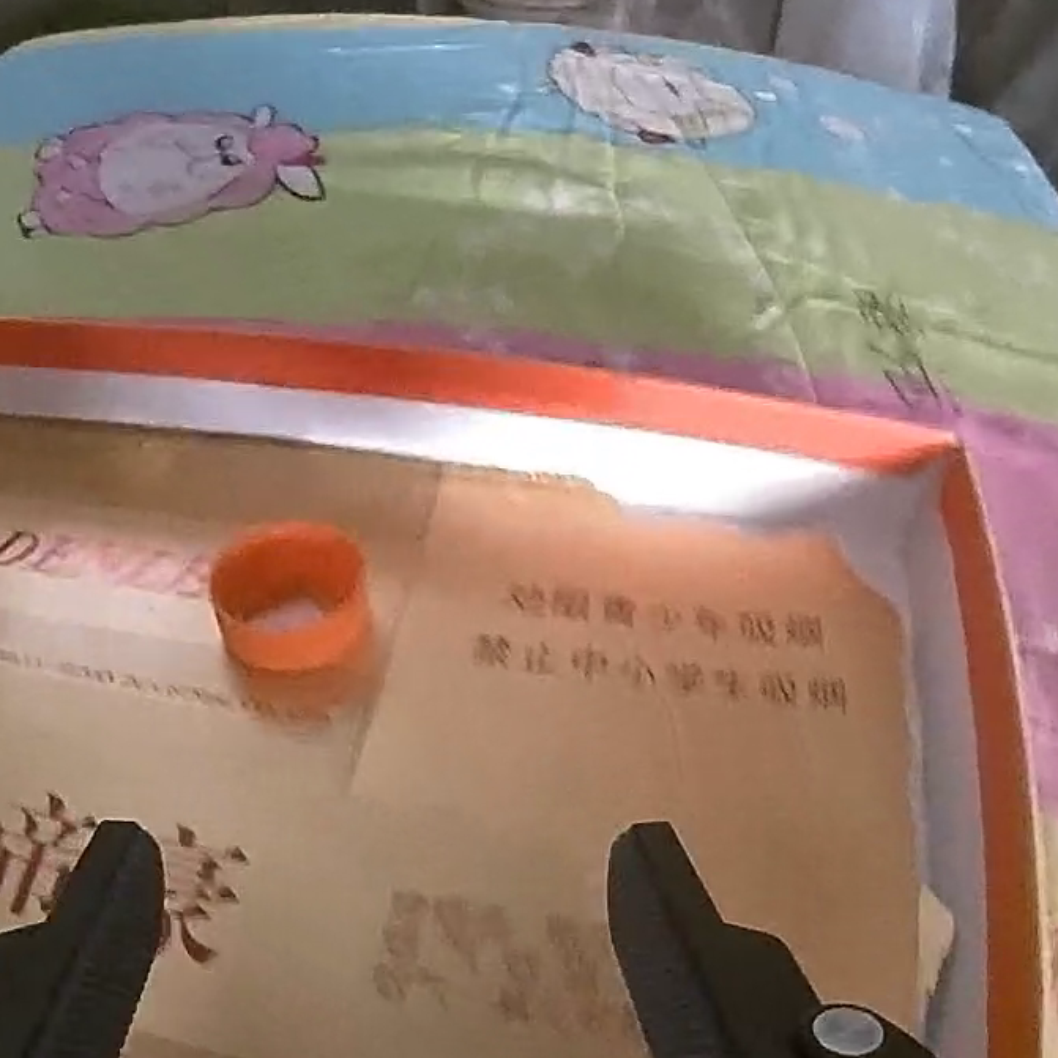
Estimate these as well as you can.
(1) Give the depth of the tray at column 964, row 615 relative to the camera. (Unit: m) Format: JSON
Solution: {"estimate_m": 0.163}
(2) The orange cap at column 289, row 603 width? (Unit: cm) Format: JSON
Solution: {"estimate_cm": 2.9}
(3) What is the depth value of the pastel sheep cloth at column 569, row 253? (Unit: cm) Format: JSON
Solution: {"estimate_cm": 27.7}
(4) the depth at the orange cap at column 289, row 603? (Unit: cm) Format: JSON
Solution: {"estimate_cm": 18.9}
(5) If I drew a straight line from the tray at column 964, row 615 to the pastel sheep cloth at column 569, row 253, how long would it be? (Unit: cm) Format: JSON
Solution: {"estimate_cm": 16.6}
